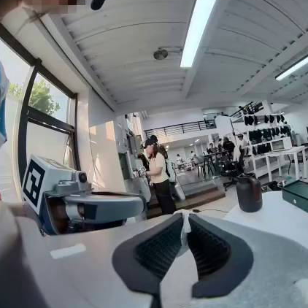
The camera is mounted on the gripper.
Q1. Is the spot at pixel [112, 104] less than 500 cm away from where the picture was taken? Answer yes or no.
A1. Yes

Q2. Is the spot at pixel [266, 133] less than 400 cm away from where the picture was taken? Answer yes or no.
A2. Yes

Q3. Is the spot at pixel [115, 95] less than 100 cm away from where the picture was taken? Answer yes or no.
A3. No

